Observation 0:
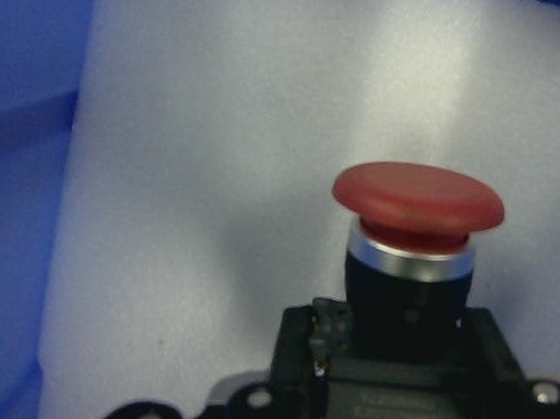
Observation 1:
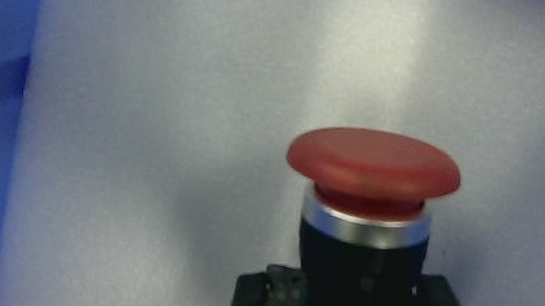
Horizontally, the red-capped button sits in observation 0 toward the right.
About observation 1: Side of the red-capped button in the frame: right.
